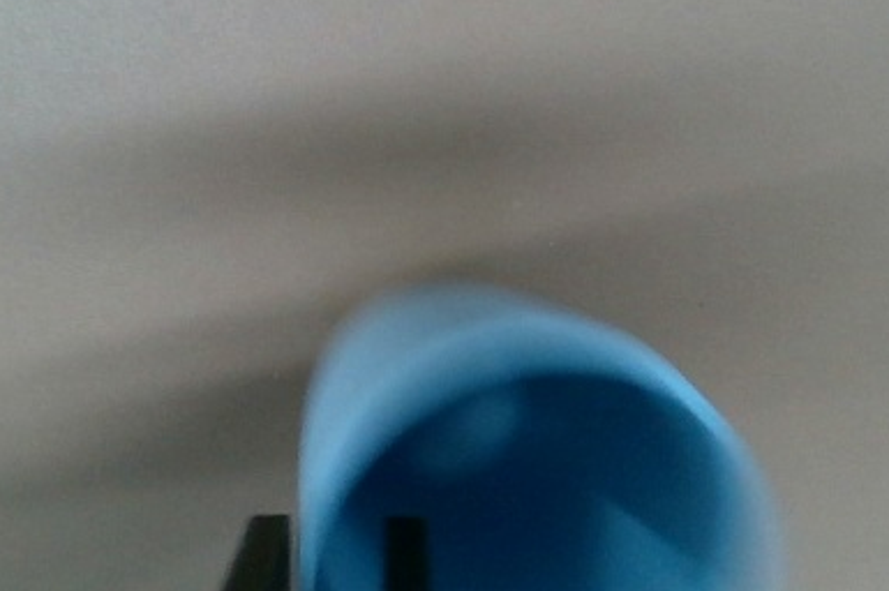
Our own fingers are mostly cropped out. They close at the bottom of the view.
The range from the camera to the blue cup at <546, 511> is 228 mm.
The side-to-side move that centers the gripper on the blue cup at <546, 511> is 50 mm right.
